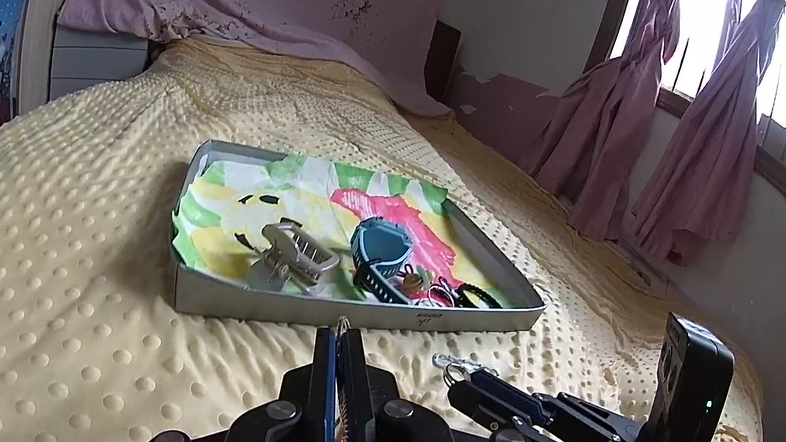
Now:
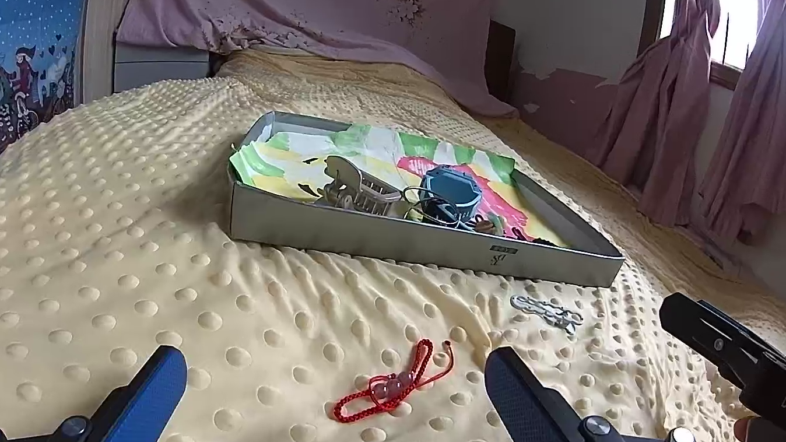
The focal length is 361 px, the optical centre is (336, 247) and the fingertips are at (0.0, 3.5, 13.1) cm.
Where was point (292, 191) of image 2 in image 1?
[229, 245]
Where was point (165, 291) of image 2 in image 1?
[126, 381]
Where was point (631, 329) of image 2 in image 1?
[545, 376]
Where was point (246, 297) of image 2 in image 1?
[199, 384]
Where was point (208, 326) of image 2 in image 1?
[170, 417]
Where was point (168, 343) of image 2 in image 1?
[141, 439]
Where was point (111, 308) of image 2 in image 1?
[82, 405]
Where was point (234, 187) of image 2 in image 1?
[177, 269]
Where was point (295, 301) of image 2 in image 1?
[241, 381]
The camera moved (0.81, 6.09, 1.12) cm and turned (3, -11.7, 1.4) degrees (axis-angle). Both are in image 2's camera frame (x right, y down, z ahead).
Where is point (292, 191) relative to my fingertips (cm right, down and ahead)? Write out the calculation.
Same point in image 1: (229, 245)
Lens distortion: small
Without the rotation = (229, 245) rotated by (-3, 11.7, -1.4) degrees = (306, 265)
Disparity in y = 265 - 191 = 74 px
Pixels from centre = 265 - 247 = 18 px
Depth = (focal length * move down - pixels from centre * move ahead) / disparity = (361 * 6.09 - 18 * 1.12) / 74 = (2198.49 - 20.16) / 74 = 2178.33 / 74 = 29.4 cm
Right of the camera = (x - centre x) * depth / focal length = (292 - 336) * 29.4 / 361 = -3.6 cm
Down from the camera = (y - centre y) * depth / focal length = (191 - 247) * 29.4 / 361 = -4.6 cm
Offset = (right, down, depth) - fingertips = (-3.6, -4.6, 29.4) - (0.0, 3.5, 13.1) = (-3.6, -8.1, 16.3) cm
Between the fingers? no
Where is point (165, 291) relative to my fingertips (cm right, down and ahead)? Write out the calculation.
Same point in image 1: (126, 381)
Lens distortion: too large to triangulate
Estimated depth ~ 16.2 cm
Right of the camera ~ -8.4 cm
Down from the camera ~ 2.2 cm
Offset = (right, down, depth) - fingertips = (-8.4, 2.2, 16.2) - (0.0, 3.5, 13.1) = (-8.4, -1.3, 3.1) cm
Between the fingers? no
